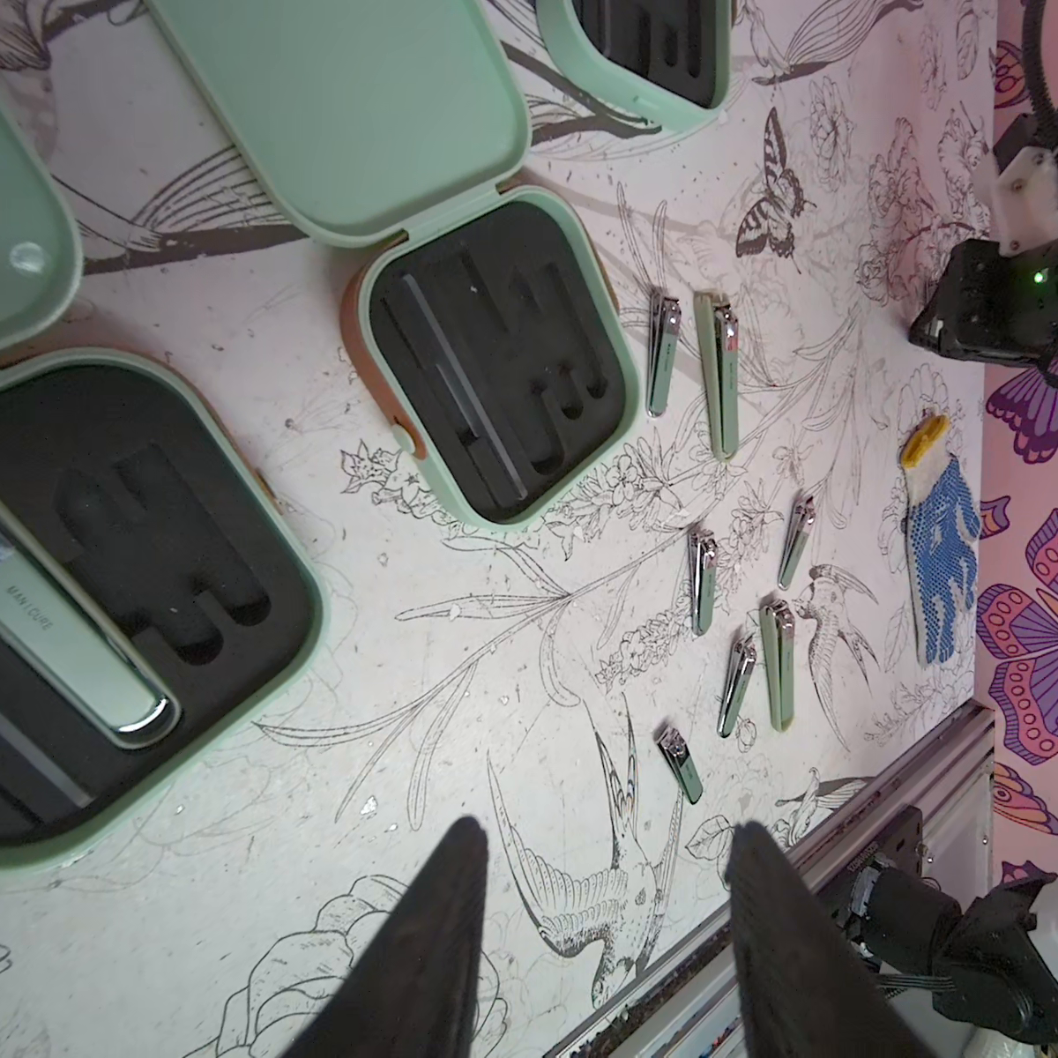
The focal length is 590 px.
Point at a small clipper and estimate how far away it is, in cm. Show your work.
Location: (774, 614)
Endpoints: (777, 599), (777, 729)
Size in the image = 729 - 599 = 130 px
Actual size: about 8.4 cm
Distance from the camera = focal length * actual size / size in the image = 590 * 8.4 / 130 = 38.1 cm
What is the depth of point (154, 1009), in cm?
19.0
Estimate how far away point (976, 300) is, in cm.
39.0
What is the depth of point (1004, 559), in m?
0.65
